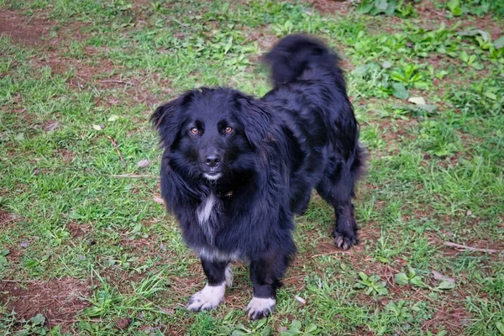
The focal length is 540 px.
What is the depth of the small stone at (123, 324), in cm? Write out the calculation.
Endpoints: (116, 322), (131, 322)
True span ≈ 9.2 cm
Apparent span = 131 - 116 = 15 px
Distance = focal length · true span / apparent span = 540 · 9.2 / 15 = 331.2 cm
